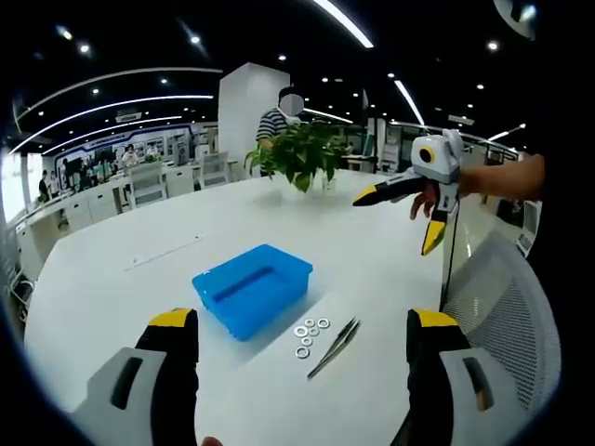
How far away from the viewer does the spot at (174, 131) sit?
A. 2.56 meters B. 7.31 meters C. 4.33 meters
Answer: C
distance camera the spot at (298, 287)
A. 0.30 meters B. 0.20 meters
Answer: A
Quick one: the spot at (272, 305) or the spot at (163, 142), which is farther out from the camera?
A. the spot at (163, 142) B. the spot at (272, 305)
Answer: A
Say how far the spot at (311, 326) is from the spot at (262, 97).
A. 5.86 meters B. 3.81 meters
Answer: B
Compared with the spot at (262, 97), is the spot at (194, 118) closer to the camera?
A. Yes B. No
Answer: B
